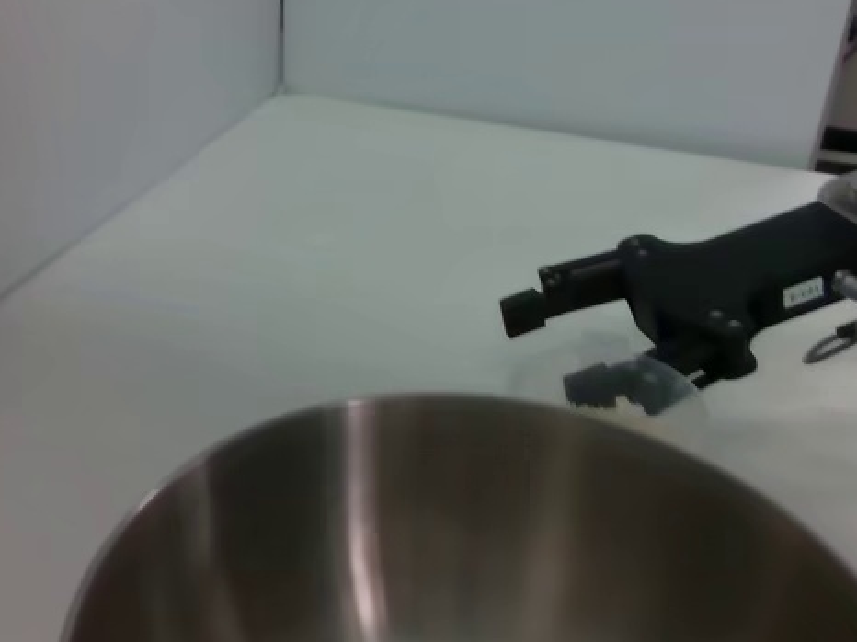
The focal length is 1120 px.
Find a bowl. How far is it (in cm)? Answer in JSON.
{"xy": [464, 565], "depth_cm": 40.7}
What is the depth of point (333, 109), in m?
0.862
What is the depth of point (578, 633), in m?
0.394
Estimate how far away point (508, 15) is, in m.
0.804
